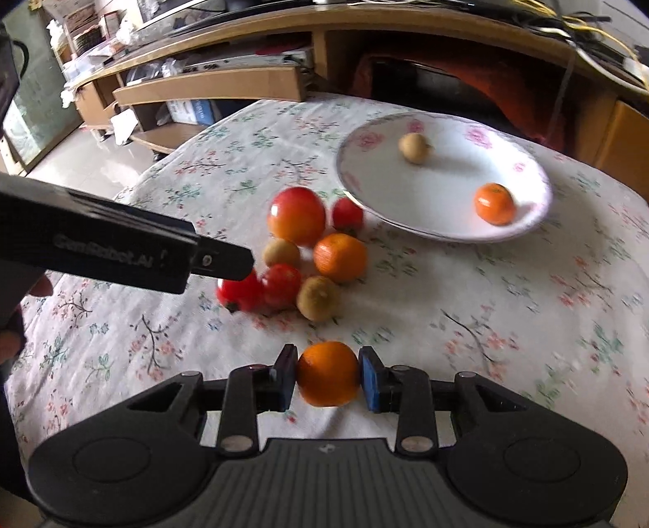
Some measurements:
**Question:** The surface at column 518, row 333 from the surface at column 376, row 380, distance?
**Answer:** Estimated: 0.123 metres.

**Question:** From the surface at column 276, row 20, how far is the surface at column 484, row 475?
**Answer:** I'd say 0.475 metres.

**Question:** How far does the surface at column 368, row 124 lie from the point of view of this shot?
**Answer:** Close to 0.272 metres.

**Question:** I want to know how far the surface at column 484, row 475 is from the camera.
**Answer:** 0.041 metres or so.

